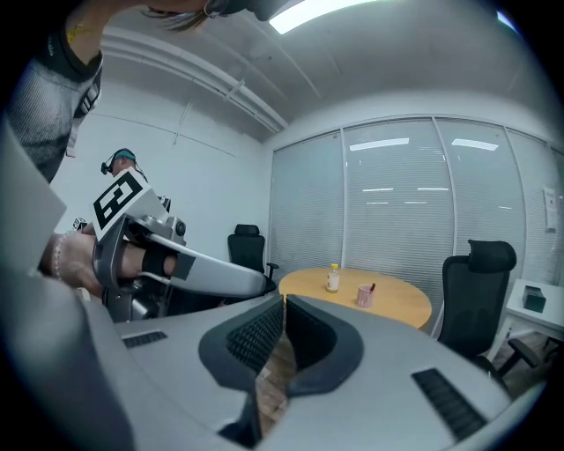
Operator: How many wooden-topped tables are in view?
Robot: One
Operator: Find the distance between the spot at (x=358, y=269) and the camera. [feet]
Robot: 4.1
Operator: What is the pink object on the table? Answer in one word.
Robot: Cup
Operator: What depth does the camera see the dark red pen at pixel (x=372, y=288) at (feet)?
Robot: 1.8
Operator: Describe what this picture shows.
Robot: A wide-angle gripper camera looks out over an office room with a round wooden table, black office chairs, glass partition walls with blinds, and a person wearing headgear on the left.
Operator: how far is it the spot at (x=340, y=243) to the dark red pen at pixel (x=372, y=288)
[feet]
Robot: 2.9
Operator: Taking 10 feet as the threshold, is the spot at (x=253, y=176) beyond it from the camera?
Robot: nope
